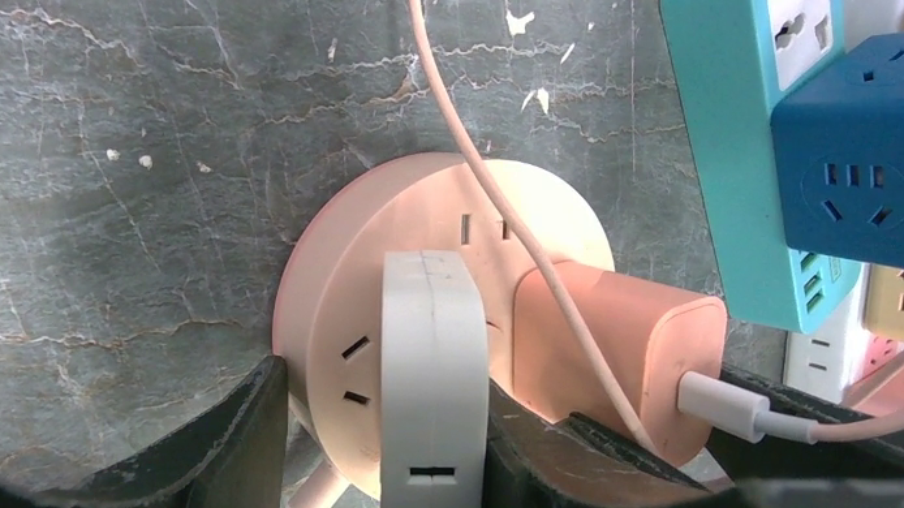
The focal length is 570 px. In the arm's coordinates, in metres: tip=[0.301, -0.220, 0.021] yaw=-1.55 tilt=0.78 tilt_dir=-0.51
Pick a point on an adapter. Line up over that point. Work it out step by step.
Adapter: at (846, 120)
Spot straight below the gripper: (366, 368)
Offset right in the picture ≈ 0.150 m
Offset up in the picture ≈ 0.065 m
Picture right, in the arm's axes = (cos(yaw), sin(yaw)) = (cos(-1.55), sin(-1.55)) = (0.021, -1.000)
Picture up, in the arm's axes = (-sin(yaw), cos(yaw)) = (1.000, 0.021)
Move = offset right × picture right + offset up × picture up = 0.150 × (0.021, -1.000) + 0.065 × (1.000, 0.021) = (0.068, -0.149) m
New position = tip + move = (0.301, -0.220) + (0.068, -0.149) = (0.369, -0.369) m
Distance to move = √(0.068² + (-0.149)²) = 0.164 m
Lined up to begin with (within 0.02 m)? 0.164 ≥ 0.02, so no
